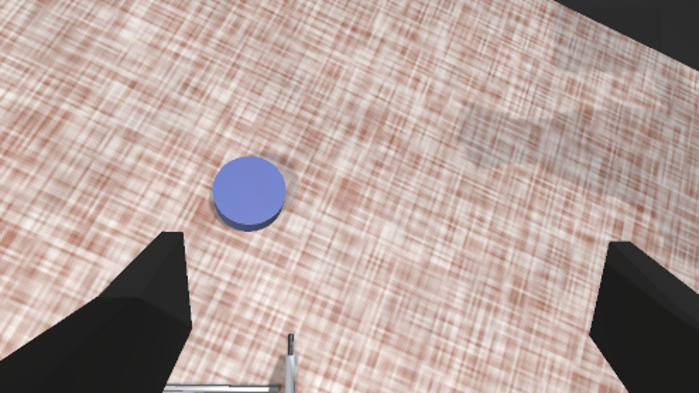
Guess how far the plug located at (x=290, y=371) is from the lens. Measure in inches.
about 13.6 inches
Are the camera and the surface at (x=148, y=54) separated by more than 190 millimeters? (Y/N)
Y
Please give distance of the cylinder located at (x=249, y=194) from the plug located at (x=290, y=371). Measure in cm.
about 12.0 centimeters
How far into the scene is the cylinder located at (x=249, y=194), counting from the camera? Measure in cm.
about 36.0 centimeters
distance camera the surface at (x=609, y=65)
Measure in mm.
about 483 millimeters
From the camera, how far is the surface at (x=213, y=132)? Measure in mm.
about 389 millimeters
